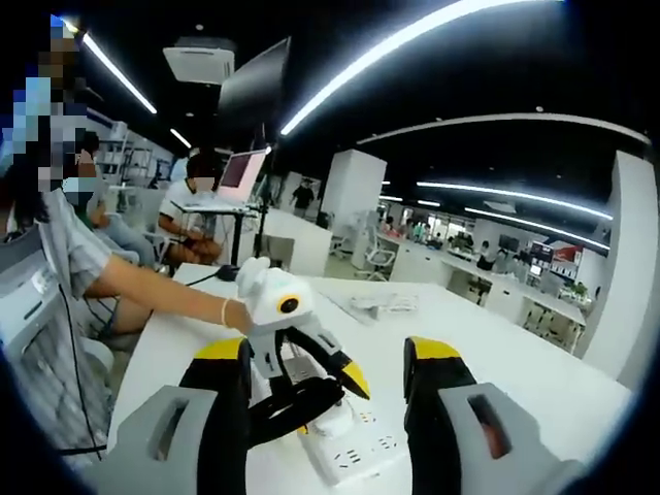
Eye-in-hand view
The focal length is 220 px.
Of point column 377, row 179 and point column 312, row 326, the one sitting further away is point column 377, row 179.
The range from the camera to point column 458, row 364 is seventy millimetres.
The z-distance from the camera to the charger located at column 336, row 418 is one hundred fifty-four millimetres.
Relative to the camera, point column 333, row 251 sits at a depth of four thousand six hundred eighty-four millimetres.
The actual distance between the charger located at column 336, row 418 and point column 257, row 165 is close to eight hundred fifty millimetres.
